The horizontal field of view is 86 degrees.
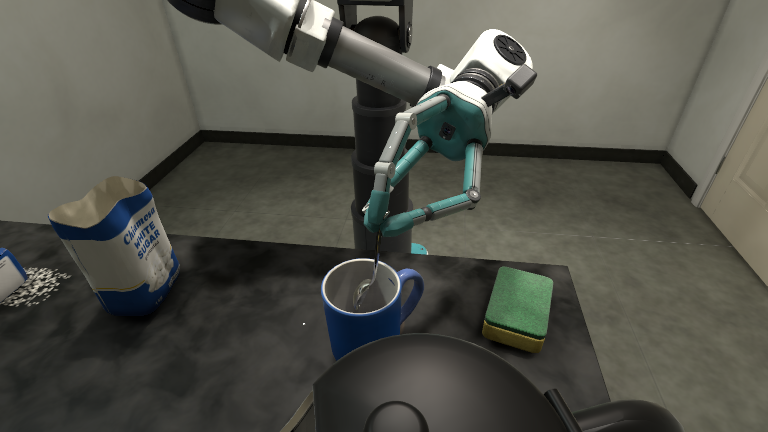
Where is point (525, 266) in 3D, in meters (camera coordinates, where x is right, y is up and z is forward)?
(0.194, -0.069, 0.563)

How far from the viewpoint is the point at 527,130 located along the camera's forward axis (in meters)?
2.518

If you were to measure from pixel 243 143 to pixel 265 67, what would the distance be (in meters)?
0.578

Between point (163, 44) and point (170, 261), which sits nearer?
point (170, 261)

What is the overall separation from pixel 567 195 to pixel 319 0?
1730mm

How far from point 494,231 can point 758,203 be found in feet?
3.561

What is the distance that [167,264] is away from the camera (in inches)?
20.72

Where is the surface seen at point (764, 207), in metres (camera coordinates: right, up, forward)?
(1.578, 0.035, 1.704)

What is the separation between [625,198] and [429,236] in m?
1.122

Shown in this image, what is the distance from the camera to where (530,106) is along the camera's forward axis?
2431 millimetres

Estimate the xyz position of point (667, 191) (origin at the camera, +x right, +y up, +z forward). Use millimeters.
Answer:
(1558, 135, 2259)

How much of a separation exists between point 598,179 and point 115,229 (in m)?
2.478

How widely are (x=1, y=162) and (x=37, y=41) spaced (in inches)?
20.47

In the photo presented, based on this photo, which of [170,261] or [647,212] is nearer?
[170,261]

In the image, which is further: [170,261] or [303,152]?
[303,152]

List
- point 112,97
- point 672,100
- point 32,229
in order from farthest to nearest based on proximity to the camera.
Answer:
point 672,100, point 112,97, point 32,229

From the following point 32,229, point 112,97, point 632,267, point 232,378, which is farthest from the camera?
point 112,97

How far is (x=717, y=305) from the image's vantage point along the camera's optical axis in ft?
5.238

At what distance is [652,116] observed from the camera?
2.365 meters

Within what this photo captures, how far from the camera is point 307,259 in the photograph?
0.583 metres

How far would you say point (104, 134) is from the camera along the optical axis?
203.9cm

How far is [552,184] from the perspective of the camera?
2.339 m

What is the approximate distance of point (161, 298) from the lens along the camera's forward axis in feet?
1.687
